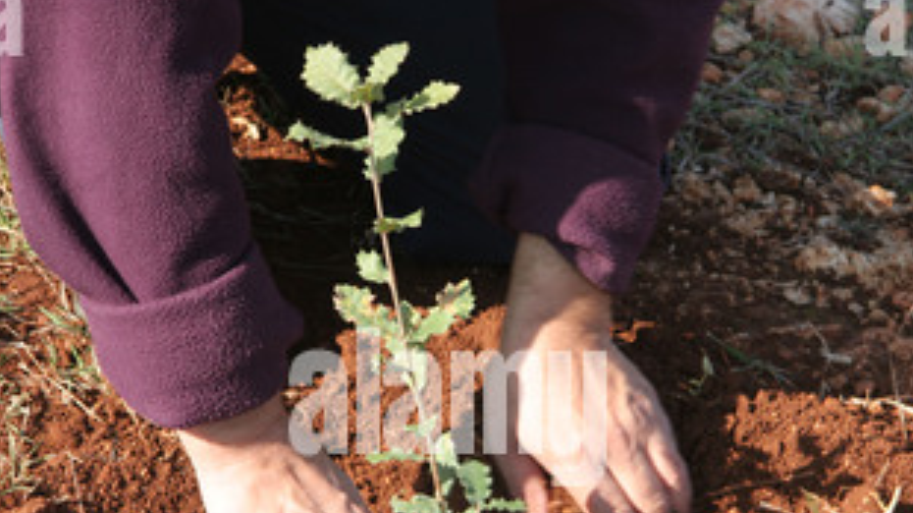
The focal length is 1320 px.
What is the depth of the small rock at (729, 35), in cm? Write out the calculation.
Opposite edges: (712, 37), (751, 37)
Actual size ~ 9.5 cm
Apparent size = 751 - 712 = 39 px
Distance = focal length * actual size / apparent size = 1320 * 9.5 / 39 = 321.5 cm
